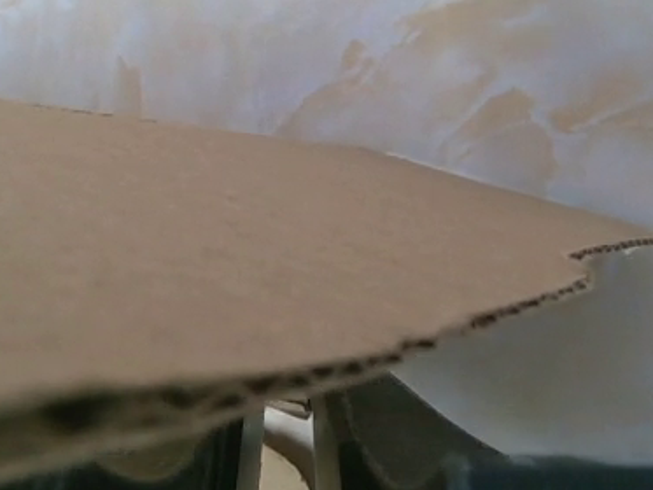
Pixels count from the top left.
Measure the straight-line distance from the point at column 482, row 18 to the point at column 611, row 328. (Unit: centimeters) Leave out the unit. 6.1
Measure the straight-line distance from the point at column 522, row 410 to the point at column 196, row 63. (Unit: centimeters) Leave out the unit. 11.4
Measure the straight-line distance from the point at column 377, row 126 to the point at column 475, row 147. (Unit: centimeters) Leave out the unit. 2.3
